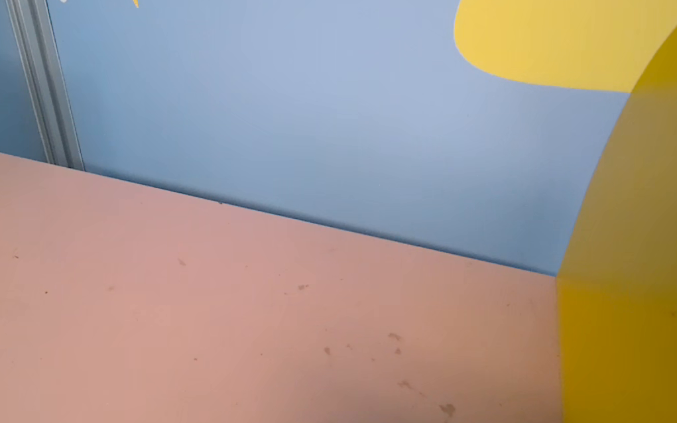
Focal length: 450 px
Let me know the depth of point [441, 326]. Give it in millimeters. 212 mm
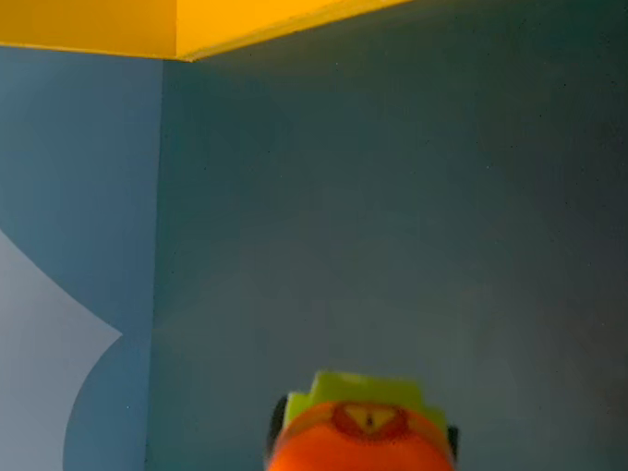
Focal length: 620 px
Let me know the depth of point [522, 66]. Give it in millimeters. 125 mm
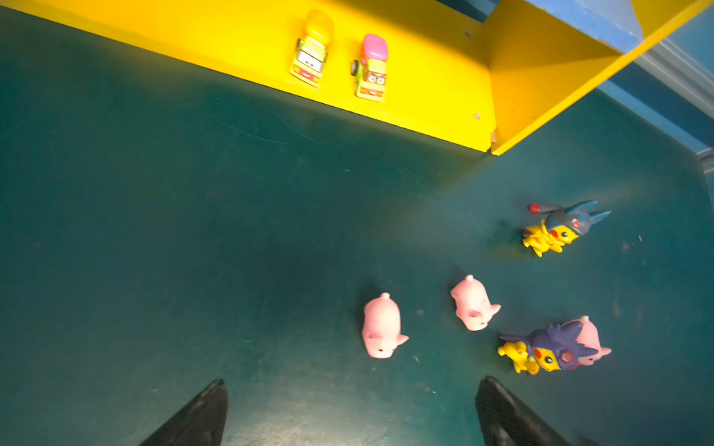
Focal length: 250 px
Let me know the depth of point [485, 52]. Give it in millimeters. 341 mm
